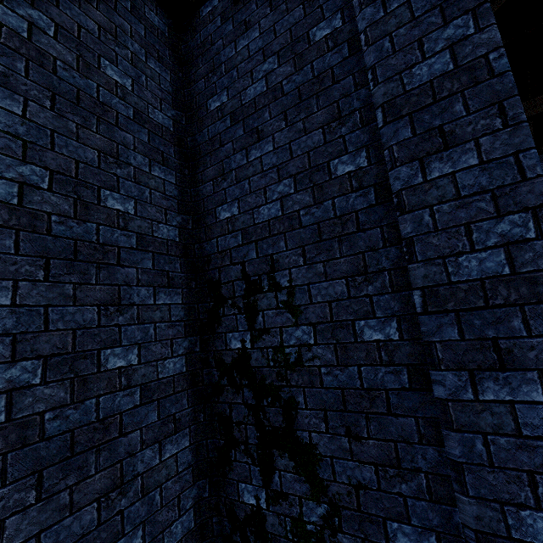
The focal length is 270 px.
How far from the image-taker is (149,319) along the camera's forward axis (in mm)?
2859

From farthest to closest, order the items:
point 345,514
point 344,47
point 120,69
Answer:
point 120,69
point 344,47
point 345,514

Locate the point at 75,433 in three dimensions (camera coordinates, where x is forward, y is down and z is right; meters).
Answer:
(2.13, 1.28, -1.54)

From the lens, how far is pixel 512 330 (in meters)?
1.64

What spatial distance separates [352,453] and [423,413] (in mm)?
708

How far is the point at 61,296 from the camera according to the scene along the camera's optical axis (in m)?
2.23

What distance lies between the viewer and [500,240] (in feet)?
5.60

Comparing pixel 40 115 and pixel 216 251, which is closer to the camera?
pixel 40 115

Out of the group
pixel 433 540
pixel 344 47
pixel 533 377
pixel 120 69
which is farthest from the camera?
pixel 120 69

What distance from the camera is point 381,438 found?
7.27ft

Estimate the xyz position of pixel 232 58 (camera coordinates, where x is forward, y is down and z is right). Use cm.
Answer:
(352, -277, -50)

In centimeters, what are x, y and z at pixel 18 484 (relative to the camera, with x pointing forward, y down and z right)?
(182, 142, -170)

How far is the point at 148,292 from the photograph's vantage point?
9.52 feet

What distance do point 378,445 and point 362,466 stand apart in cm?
24

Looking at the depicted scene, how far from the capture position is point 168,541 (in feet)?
8.48

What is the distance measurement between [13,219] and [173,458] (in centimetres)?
261

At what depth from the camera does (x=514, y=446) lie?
1.59 meters

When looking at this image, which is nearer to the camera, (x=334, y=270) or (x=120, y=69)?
(x=334, y=270)

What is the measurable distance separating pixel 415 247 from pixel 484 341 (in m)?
0.73

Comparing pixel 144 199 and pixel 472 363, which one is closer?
pixel 472 363

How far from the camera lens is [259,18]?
3346 mm

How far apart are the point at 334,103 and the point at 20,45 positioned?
281 cm

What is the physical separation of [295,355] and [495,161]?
217cm
